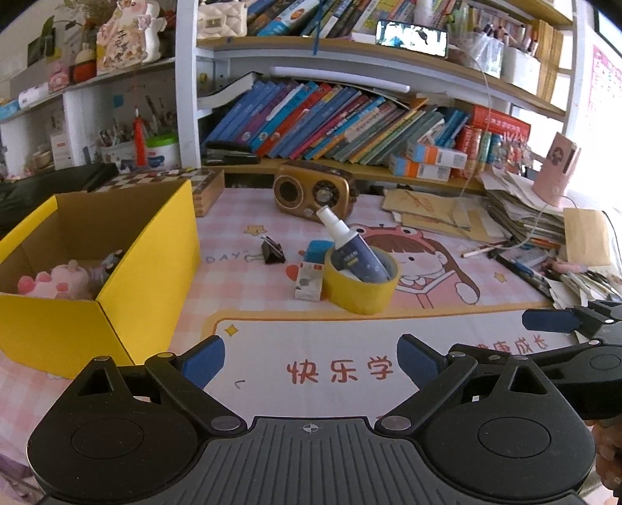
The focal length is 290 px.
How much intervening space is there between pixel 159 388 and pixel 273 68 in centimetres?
61.3

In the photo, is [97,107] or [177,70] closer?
[177,70]

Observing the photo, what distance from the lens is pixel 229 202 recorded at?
21.11 inches

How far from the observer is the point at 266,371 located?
0.254m

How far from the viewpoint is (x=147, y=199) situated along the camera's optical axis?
0.316m

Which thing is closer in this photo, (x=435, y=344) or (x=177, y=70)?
(x=435, y=344)

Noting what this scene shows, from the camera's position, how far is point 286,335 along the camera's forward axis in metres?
0.291

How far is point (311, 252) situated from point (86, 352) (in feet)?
0.950

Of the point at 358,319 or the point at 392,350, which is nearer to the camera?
the point at 392,350

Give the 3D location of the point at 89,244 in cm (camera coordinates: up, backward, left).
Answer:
(3.6, -34.3, 33.6)

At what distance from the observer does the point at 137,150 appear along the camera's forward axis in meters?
0.547

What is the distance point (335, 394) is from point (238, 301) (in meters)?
0.155

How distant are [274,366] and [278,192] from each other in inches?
12.57

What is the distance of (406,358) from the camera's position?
12.6cm

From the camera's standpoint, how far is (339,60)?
0.581m

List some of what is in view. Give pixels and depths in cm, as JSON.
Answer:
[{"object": "small white box", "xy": [308, 282], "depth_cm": 33.9}, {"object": "yellow tape roll", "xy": [362, 288], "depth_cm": 30.6}, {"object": "table", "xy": [350, 342], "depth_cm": 28.9}, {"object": "spray bottle", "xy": [352, 247], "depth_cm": 32.6}, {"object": "binder clip", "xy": [271, 251], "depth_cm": 38.2}, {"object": "yellow box", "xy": [147, 249], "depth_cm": 21.8}]

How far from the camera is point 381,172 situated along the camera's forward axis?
24.89 inches

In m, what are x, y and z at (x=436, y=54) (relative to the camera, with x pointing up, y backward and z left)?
(0.443, -0.440, -0.257)
